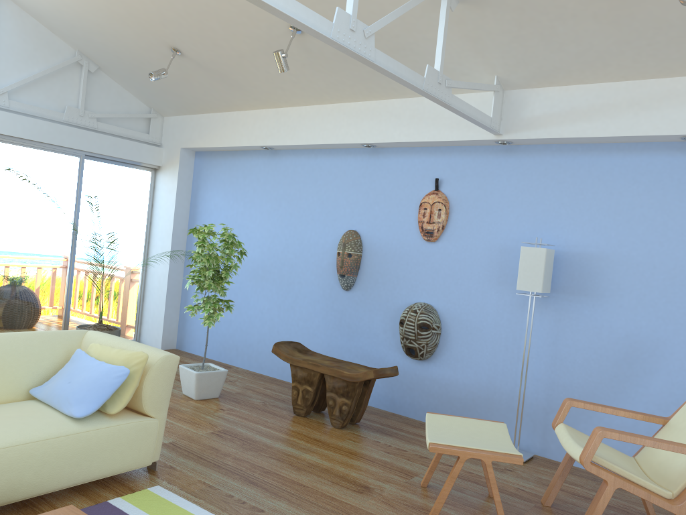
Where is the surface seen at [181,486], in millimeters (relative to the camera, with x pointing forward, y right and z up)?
(3080, -835, -1186)

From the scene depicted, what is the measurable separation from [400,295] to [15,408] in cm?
292

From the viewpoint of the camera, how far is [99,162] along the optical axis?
6.14m

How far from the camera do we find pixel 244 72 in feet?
16.9

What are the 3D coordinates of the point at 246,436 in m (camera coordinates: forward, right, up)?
(3.95, -0.64, -1.19)

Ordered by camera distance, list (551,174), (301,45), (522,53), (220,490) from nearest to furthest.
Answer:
(220,490) < (522,53) < (551,174) < (301,45)

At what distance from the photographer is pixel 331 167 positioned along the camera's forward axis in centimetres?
542

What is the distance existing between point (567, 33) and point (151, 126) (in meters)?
4.52

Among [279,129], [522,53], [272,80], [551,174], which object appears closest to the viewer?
[522,53]

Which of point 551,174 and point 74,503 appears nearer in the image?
point 74,503

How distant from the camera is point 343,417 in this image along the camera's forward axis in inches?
169

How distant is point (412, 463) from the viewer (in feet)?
12.4

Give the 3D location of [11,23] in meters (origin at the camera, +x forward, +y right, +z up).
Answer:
(5.32, -2.97, 2.09)

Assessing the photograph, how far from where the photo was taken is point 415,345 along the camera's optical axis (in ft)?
15.2

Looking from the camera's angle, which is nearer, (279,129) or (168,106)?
(279,129)

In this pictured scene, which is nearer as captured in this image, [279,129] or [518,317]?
[518,317]

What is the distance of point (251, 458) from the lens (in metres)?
3.57

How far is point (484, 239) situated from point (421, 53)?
1.43 metres

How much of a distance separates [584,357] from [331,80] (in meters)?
2.86

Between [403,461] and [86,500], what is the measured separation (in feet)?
6.19

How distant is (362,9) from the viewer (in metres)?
3.93

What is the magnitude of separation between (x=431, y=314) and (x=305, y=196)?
1.73 meters

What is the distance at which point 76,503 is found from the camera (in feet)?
9.10
